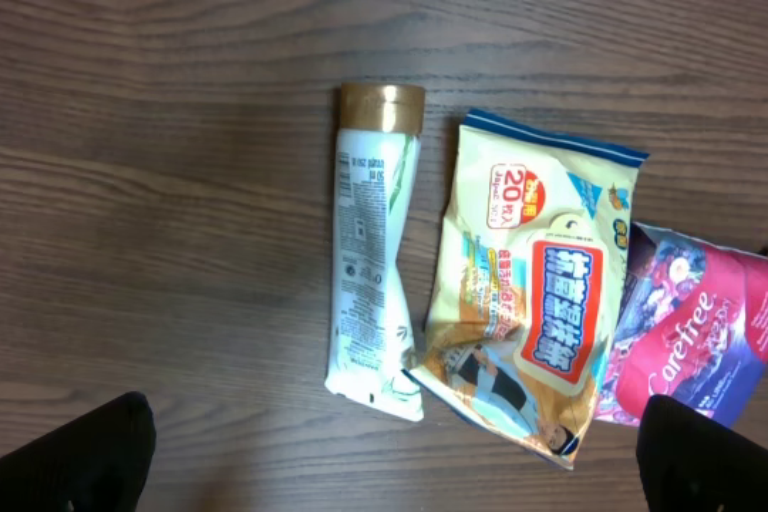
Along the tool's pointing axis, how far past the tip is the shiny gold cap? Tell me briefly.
Still 18.4 cm.

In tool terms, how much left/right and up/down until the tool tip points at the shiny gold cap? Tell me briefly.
0.3 cm to the left and 3.6 cm up, roughly.

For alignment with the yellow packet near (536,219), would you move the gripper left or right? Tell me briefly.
Looks like right.

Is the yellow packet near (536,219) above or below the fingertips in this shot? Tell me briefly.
In the shot, the yellow packet near (536,219) is above the fingertips.

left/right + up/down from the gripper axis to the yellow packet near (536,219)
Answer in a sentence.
Aligning the claw with the yellow packet near (536,219) in the tool frame takes 8.9 cm to the right and 2.9 cm down.

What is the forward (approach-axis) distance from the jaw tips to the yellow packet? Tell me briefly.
18.7 cm along the approach axis.

